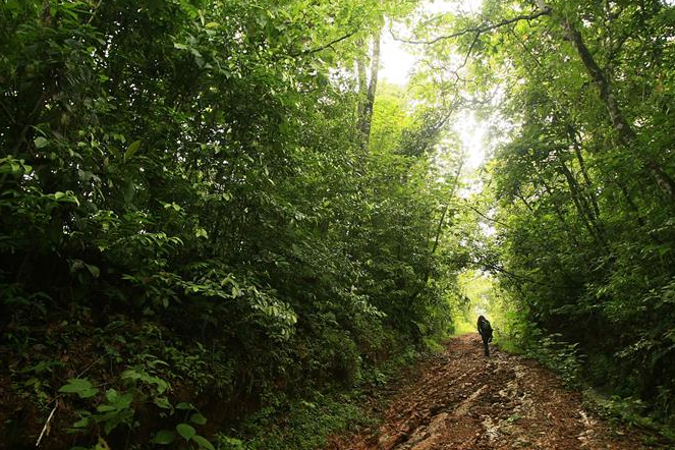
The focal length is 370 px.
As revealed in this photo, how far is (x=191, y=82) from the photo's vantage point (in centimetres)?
493

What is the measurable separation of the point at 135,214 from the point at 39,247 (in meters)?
1.04

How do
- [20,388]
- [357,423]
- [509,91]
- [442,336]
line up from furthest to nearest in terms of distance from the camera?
1. [442,336]
2. [509,91]
3. [357,423]
4. [20,388]

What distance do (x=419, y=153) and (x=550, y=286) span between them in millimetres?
6642

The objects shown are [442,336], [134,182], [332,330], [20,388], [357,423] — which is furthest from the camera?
[442,336]

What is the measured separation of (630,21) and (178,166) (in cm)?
707

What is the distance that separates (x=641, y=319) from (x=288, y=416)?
6422mm

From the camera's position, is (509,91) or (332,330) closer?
(332,330)

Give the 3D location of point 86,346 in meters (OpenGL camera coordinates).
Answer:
(-2.65, -1.28, -3.81)

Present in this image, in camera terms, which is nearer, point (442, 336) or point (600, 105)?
point (600, 105)

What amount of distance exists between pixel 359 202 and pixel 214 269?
171 inches

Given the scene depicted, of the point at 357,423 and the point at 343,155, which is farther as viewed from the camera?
the point at 343,155

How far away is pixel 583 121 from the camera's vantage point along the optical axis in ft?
24.8

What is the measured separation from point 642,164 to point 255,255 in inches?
232

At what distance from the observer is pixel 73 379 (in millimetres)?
3120

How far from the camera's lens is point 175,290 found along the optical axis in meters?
5.01

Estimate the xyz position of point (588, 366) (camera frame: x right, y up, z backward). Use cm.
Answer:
(546, -307, -816)

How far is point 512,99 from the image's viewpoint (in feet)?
33.9

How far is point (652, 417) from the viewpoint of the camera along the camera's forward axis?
525 centimetres

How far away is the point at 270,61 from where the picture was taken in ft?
18.0

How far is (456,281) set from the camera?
1581cm

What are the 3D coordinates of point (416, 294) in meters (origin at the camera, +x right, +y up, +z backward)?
(2.71, -2.40, -12.73)

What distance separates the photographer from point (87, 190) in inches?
137
